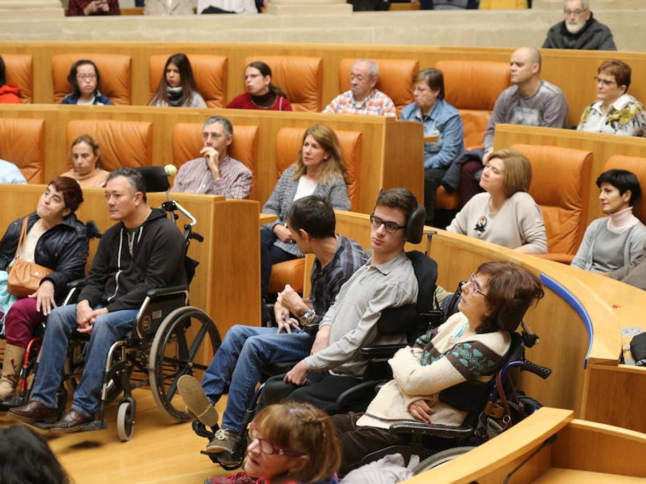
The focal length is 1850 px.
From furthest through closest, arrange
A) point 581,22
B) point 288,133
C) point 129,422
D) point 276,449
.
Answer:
1. point 581,22
2. point 288,133
3. point 129,422
4. point 276,449

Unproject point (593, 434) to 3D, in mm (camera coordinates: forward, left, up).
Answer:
(3962, -580, -412)

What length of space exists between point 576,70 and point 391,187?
189 cm

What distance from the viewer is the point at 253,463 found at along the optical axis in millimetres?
4115

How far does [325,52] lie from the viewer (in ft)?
39.7

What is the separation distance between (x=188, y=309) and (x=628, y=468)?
337cm

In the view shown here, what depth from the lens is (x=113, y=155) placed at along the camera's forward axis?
997 centimetres

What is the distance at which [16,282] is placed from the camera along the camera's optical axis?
7.53m

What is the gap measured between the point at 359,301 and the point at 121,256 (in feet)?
6.48

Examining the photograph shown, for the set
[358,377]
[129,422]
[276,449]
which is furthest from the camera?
[129,422]

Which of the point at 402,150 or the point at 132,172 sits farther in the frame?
the point at 402,150

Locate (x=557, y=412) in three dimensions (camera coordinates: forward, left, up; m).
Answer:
(4.05, -0.51, -0.37)

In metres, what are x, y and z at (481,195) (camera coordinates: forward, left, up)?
(8.33, -0.71, 0.21)

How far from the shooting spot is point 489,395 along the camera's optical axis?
4888 millimetres

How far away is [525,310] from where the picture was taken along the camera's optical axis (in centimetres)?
485

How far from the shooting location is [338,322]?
5832mm

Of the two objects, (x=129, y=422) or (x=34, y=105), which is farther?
(x=34, y=105)

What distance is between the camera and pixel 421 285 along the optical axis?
569 cm

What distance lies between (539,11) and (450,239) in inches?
254

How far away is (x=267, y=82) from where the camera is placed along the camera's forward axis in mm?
11159

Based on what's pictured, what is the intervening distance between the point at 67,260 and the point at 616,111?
11.3ft

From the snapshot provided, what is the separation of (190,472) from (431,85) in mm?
4583

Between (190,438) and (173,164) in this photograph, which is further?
(173,164)
